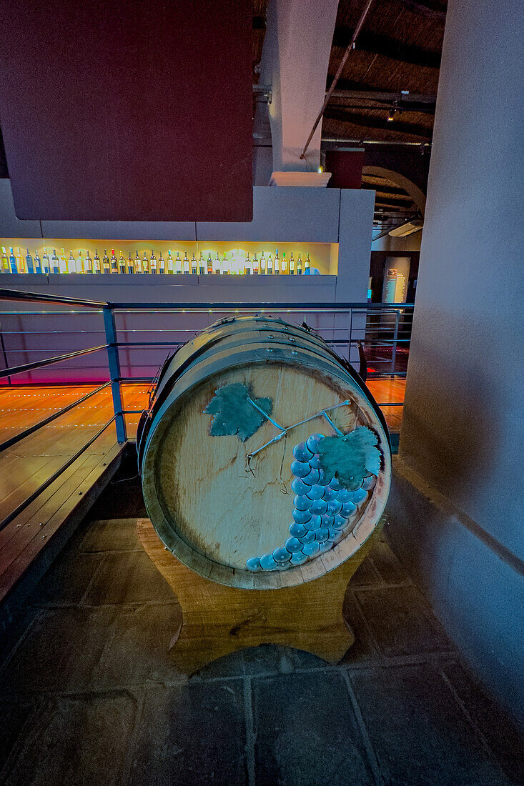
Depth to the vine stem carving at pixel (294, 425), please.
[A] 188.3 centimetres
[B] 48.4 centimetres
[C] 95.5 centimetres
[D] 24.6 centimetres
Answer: C
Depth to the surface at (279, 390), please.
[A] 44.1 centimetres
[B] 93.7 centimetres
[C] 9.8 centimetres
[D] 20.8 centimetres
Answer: B
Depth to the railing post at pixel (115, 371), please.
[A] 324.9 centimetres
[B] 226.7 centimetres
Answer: B
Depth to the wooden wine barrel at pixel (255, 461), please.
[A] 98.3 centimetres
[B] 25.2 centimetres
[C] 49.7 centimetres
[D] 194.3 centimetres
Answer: A
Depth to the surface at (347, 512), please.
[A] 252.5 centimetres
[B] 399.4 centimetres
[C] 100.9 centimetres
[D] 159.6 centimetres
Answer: C
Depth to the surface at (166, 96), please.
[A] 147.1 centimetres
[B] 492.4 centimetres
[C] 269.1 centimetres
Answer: C
